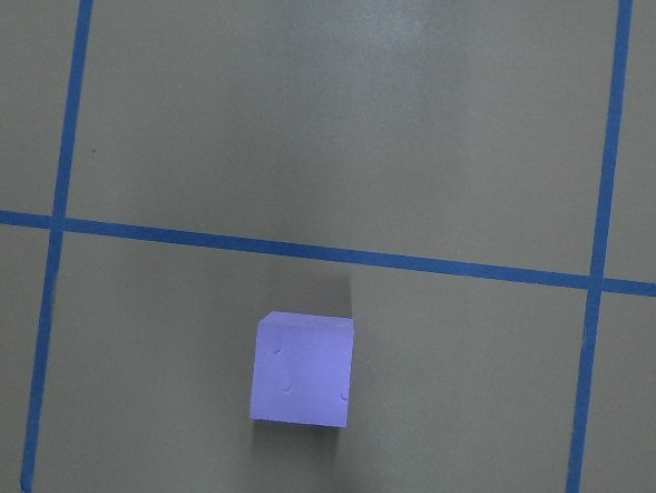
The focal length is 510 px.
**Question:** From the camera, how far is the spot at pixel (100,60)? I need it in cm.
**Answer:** 38.7 centimeters.

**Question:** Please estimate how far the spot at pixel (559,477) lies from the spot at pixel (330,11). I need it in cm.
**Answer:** 38.5 centimeters.

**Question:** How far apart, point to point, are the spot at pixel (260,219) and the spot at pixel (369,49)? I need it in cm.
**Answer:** 15.0 centimeters.

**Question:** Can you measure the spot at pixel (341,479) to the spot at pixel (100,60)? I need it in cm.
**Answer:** 36.0 centimeters.

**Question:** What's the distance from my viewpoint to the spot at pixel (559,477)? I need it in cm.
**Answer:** 37.8 centimeters.

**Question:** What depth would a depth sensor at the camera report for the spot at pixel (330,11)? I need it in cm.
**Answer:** 38.2 centimeters.

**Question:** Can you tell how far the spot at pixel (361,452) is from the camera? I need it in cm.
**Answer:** 38.2 centimeters.

